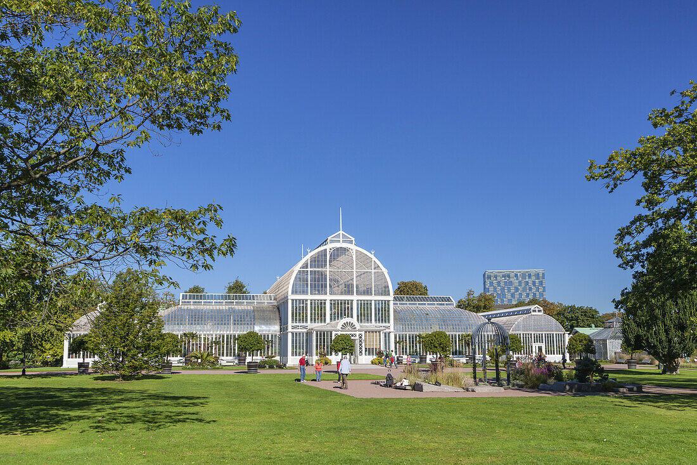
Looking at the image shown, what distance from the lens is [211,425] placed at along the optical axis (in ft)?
46.5

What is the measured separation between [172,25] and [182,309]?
48.0 meters

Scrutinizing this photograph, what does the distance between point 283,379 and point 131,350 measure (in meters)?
9.35

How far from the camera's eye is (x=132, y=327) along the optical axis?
33562mm

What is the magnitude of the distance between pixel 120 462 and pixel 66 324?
26545 millimetres

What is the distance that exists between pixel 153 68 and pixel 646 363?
65894 millimetres

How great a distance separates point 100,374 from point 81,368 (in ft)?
11.6

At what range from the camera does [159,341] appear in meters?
34.5

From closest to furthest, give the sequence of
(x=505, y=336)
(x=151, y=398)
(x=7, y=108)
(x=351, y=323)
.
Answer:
(x=7, y=108), (x=151, y=398), (x=505, y=336), (x=351, y=323)

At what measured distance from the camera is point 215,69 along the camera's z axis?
15391 mm

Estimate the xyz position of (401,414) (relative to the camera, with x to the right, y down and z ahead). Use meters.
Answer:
(1.57, 5.40, 16.45)

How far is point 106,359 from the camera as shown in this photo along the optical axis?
33.5 m

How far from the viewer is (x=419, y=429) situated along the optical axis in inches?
533

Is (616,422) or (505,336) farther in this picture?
(505,336)

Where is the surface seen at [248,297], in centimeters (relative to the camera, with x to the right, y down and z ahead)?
(-1201, 778, 6662)

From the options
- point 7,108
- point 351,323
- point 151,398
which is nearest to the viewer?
point 7,108

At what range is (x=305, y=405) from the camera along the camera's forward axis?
19.2 m

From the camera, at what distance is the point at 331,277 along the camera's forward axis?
57219mm

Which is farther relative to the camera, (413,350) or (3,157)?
(413,350)

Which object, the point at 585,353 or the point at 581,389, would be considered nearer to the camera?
the point at 581,389

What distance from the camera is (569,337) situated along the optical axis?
6359 cm

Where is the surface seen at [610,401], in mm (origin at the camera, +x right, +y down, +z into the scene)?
(9502, 6136, 20078)

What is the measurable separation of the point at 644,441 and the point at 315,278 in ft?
151
